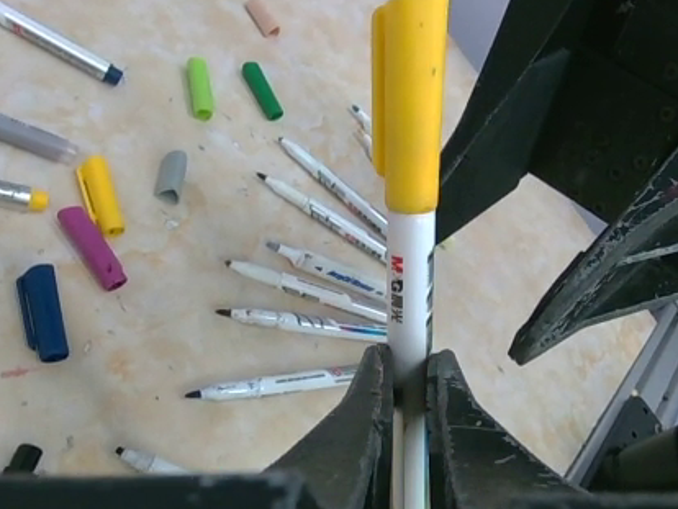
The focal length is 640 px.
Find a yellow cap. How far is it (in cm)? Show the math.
Position in the image: (408, 30)
Edges: (372, 100), (441, 100)
Span in pixels = 441 - 372 = 69 px
Physical span: about 1.3 cm
Distance from the camera = focal length * physical span / span in pixels = 640 * 1.3 / 69 = 12.1 cm
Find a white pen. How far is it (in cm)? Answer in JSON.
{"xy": [284, 282], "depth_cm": 35.8}
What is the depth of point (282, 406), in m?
0.33
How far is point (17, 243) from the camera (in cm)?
27.8
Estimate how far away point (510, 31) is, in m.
0.18
